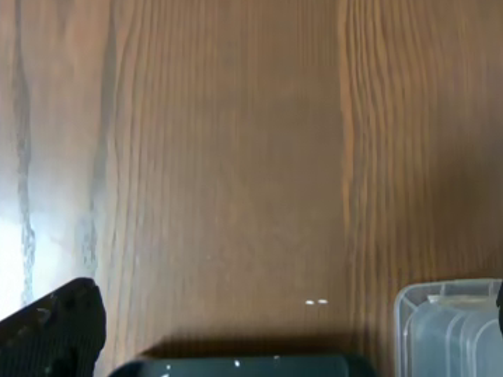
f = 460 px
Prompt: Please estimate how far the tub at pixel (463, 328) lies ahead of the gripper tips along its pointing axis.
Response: That'd be 5.2 in.

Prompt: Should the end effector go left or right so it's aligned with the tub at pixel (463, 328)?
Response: Right, judging by the image.

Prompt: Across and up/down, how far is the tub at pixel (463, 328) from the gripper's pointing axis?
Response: Move the gripper 4.1 in right and 6.3 in down.

